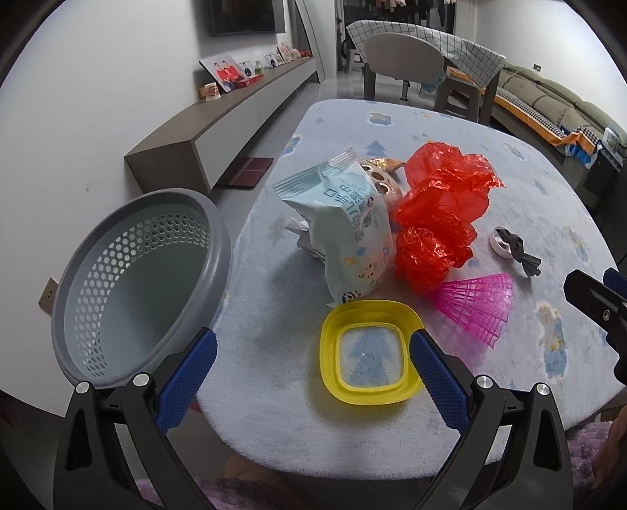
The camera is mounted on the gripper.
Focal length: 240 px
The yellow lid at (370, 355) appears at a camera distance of 15.8 cm.
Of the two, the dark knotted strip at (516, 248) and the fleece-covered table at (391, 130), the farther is the fleece-covered table.
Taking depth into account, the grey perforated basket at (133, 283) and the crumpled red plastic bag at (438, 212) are 42.2 cm apart.
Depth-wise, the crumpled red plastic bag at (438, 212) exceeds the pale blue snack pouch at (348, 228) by 3.1 cm.
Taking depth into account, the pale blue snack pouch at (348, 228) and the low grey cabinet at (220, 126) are 77.5 cm apart.
